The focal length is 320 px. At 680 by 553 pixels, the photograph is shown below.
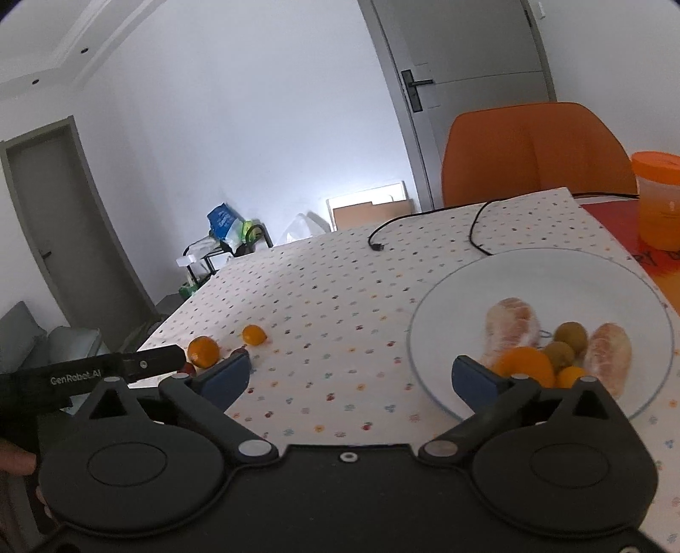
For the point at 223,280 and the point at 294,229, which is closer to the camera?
the point at 223,280

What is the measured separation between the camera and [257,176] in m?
1.86

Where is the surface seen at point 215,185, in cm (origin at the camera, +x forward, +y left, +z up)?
(195.1, 91.0, 65.4)

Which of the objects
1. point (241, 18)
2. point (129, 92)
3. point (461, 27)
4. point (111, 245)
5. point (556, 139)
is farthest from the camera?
point (111, 245)

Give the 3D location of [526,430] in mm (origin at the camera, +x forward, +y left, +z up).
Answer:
(57, -39, -33)

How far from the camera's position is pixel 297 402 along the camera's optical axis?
252 millimetres

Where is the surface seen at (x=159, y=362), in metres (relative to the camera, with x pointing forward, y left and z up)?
(0.189, 0.133, -0.056)

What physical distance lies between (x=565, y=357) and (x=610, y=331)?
4.8 centimetres

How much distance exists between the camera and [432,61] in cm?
128.1

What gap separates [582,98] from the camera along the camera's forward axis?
92.0 centimetres

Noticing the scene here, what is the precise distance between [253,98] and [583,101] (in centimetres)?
174.7

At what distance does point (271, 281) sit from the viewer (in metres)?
0.49

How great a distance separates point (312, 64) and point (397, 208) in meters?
0.95

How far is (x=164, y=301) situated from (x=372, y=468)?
3.00 meters

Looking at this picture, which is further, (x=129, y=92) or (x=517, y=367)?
(x=129, y=92)

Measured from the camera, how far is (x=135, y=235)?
2.33 metres

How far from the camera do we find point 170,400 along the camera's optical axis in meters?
0.07

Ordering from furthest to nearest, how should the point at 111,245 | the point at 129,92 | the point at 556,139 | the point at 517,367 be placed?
1. the point at 111,245
2. the point at 129,92
3. the point at 556,139
4. the point at 517,367

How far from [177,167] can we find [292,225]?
41.15 inches

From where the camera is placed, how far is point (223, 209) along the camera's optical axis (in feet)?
6.29

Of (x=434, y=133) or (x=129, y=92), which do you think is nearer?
(x=434, y=133)

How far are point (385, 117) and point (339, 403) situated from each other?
63.25 inches

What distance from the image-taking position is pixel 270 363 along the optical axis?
1.024 ft
